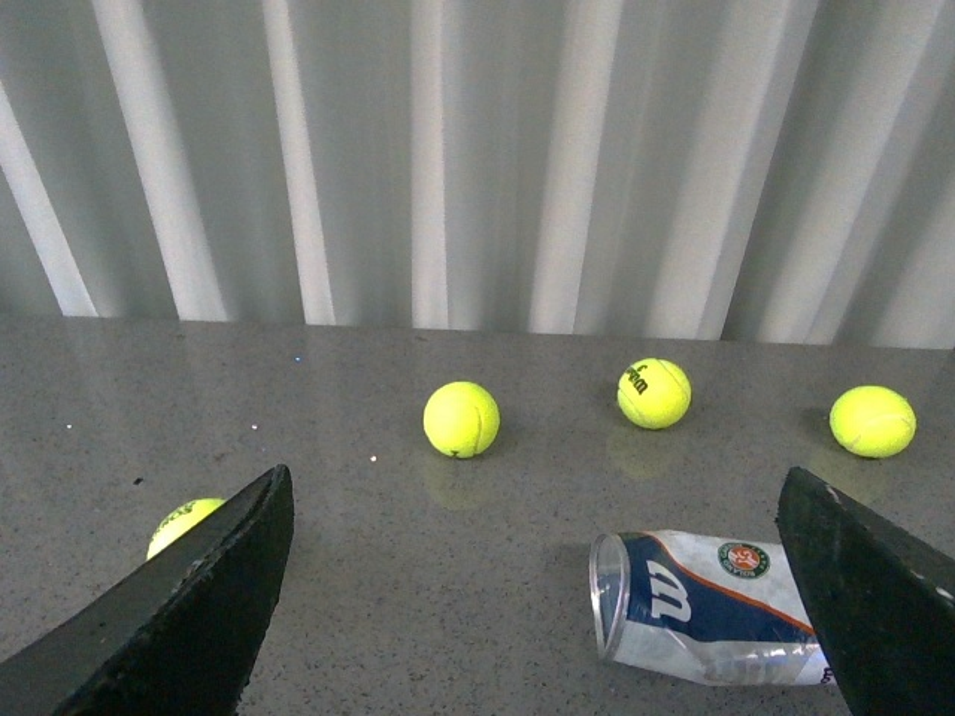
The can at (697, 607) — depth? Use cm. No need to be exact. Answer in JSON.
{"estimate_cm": 33}
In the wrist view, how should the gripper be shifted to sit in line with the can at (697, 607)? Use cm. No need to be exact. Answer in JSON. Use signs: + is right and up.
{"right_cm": 11, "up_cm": -21}
